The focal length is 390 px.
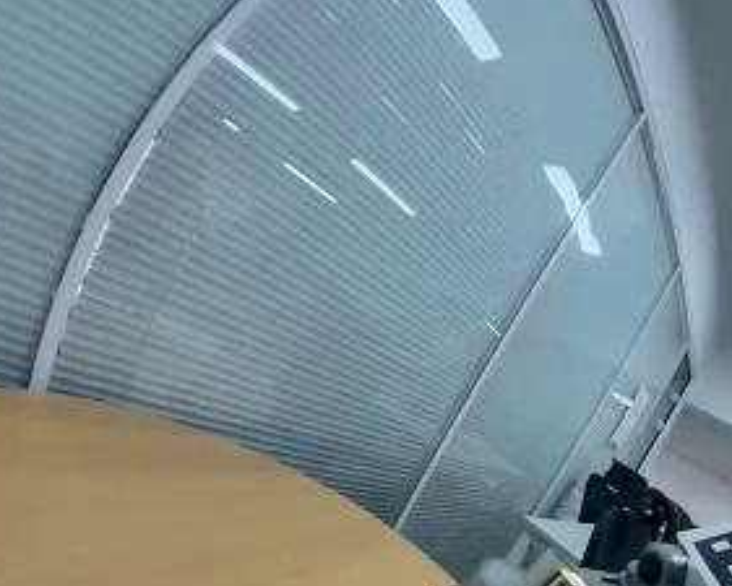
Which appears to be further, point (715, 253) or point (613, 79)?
point (715, 253)

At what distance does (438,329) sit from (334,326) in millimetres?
326

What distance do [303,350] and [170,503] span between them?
1.613ft

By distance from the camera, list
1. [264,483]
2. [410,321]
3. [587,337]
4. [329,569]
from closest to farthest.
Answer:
[329,569] → [264,483] → [410,321] → [587,337]

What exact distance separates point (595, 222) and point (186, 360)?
55.52 inches

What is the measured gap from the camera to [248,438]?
3.065ft

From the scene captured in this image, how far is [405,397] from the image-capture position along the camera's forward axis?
115.3 cm

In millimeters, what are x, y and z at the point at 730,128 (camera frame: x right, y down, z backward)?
(2015, -1216, -1814)

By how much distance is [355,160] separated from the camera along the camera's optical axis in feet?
3.02

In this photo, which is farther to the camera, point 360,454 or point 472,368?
point 472,368

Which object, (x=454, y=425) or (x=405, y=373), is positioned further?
(x=454, y=425)

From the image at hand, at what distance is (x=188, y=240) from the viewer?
0.80 metres

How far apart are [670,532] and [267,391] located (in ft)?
3.22

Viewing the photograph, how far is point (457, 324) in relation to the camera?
118.5cm

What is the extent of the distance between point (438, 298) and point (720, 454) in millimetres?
4603

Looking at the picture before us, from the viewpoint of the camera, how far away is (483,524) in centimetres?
157.8

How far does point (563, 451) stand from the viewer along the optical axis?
5.914 feet

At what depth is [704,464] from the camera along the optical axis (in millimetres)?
3288

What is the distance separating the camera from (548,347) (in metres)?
1.46

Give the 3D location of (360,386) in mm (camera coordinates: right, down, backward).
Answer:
(-20, 246, -1066)

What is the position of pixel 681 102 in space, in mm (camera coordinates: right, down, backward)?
(1301, -1001, -1475)

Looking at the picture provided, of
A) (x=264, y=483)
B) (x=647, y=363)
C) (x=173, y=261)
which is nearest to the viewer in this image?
(x=264, y=483)

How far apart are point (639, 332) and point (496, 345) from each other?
4.092 feet
